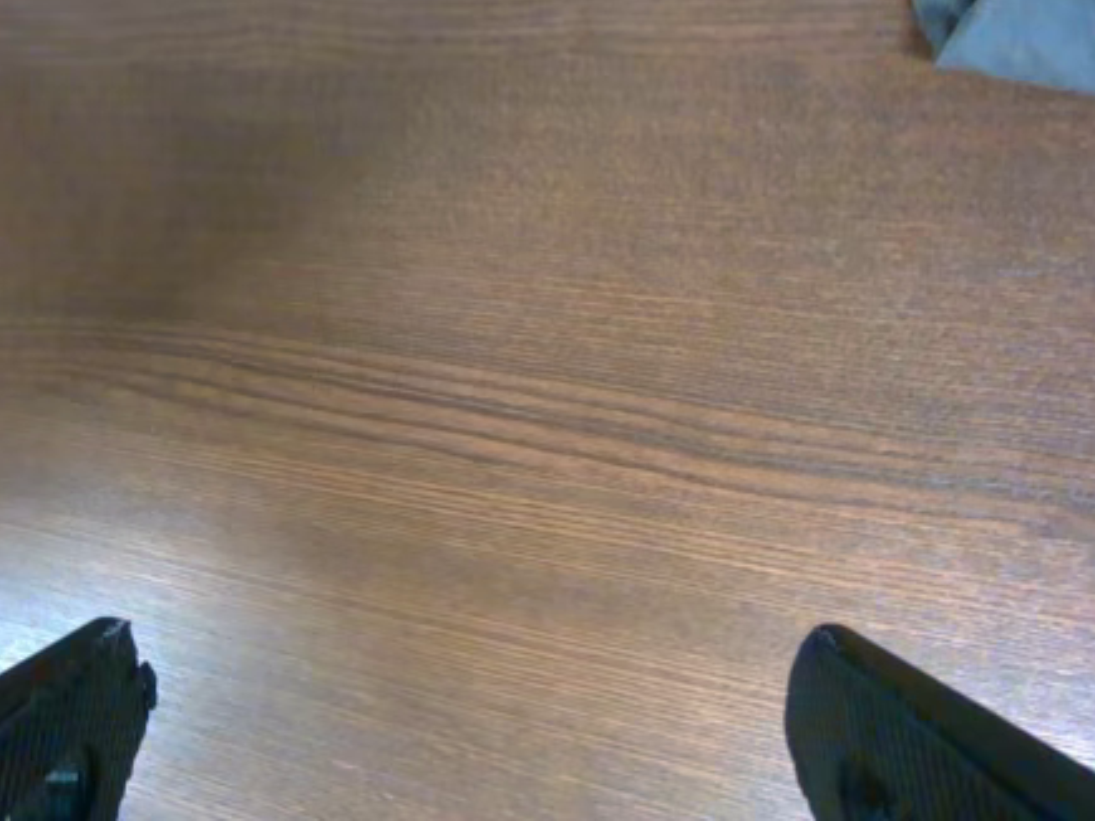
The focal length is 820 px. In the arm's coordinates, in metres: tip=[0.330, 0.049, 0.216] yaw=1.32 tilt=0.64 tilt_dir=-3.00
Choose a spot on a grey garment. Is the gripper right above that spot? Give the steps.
Grey garment: pixel (1030, 18)
Where the gripper would land: (631, 547)
Error right in the image: about 0.138 m
Error up in the image: about 0.176 m
Image right, in the arm's axes = (cos(yaw), sin(yaw)) = (cos(1.32), sin(1.32)) = (0.248, 0.969)
Image up, in the arm's axes = (-sin(yaw), cos(yaw)) = (-0.969, 0.248)
Move = error right * image right + error up * image up = 0.138 * (0.248, 0.969) + 0.176 * (-0.969, 0.248) = (-0.136, 0.177) m
Goal = tip + move = (0.330, 0.049) + (-0.136, 0.177) = (0.194, 0.226) m
Distance to move = sqrt((-0.136)^2 + 0.177^2) = 0.223 m
Lined up (within 0.02 m)? 0.223 >= 0.02, so no
